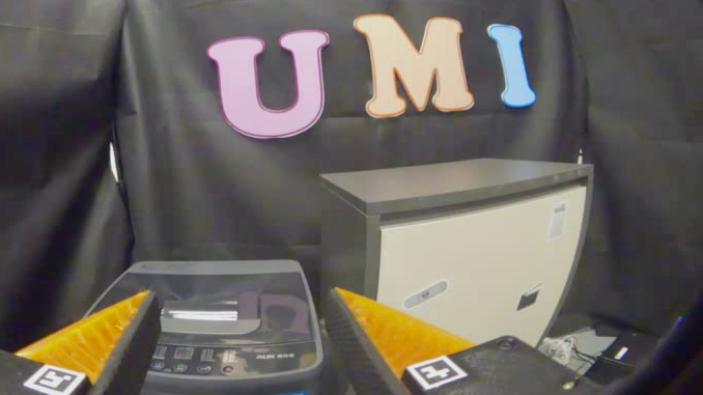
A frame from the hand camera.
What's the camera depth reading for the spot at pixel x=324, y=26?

approx. 72 centimeters

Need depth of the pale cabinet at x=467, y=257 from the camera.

approx. 36 centimeters

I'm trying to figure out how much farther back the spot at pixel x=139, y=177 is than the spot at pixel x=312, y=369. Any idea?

approx. 33 centimeters

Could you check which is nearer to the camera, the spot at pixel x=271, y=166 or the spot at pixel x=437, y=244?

the spot at pixel x=437, y=244

